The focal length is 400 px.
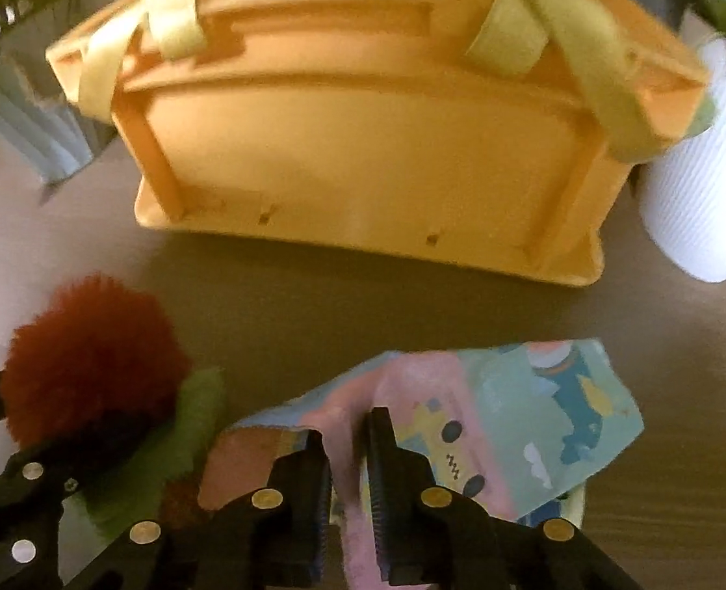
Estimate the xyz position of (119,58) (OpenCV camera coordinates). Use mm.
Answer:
(-97, -98, 119)

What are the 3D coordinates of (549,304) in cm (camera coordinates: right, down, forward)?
(10.2, 0.4, 20.4)

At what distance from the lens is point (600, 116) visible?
10.8cm

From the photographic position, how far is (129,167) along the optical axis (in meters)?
0.289

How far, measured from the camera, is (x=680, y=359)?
0.596ft

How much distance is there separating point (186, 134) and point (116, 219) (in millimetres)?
123

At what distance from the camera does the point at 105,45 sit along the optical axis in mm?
114

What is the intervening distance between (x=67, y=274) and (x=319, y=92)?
0.222m

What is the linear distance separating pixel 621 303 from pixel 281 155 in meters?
0.207

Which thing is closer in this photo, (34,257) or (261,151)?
(261,151)

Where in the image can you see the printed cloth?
[505,421]

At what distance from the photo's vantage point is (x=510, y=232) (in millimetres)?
198

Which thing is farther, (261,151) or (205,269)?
(205,269)

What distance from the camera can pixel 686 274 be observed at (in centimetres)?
21.3

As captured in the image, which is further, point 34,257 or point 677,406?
point 34,257

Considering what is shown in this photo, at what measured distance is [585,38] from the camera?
0.276 feet

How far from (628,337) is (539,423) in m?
0.096

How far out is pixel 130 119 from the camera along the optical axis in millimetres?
163
